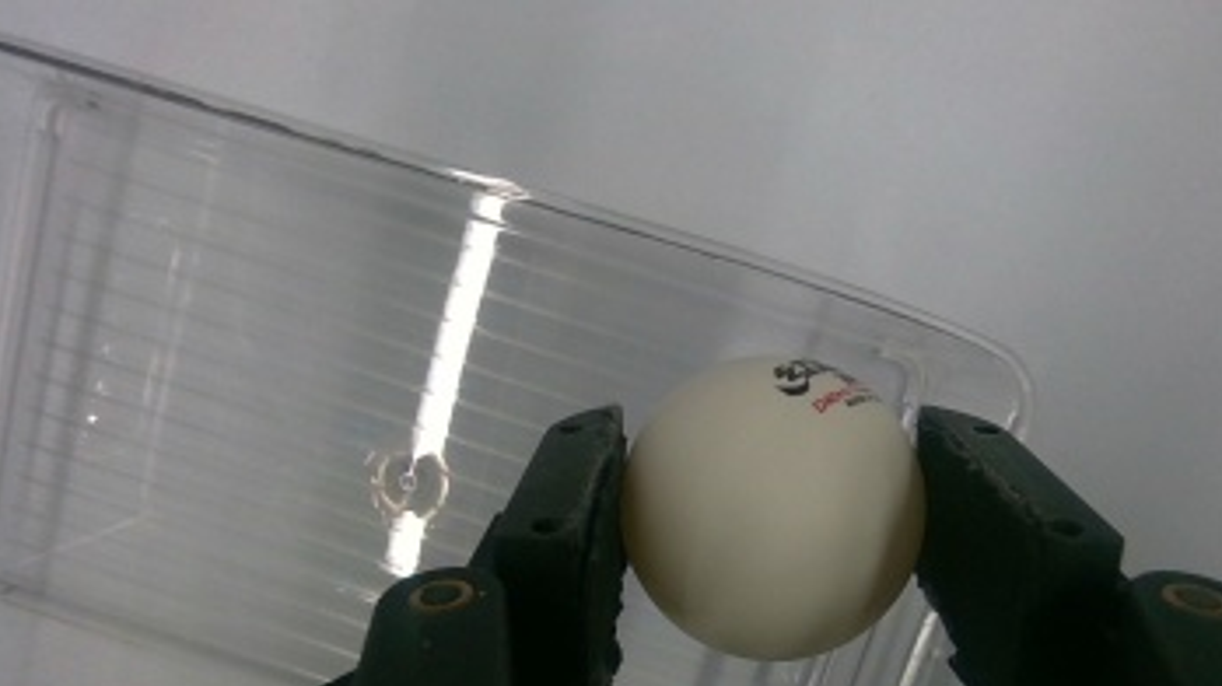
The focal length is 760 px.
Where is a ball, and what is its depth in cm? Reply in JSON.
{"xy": [768, 509], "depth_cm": 7.4}
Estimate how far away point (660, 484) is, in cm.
8.1
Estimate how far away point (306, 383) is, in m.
0.217
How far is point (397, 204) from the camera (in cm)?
20.8
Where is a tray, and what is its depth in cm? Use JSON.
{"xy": [225, 351], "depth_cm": 21.8}
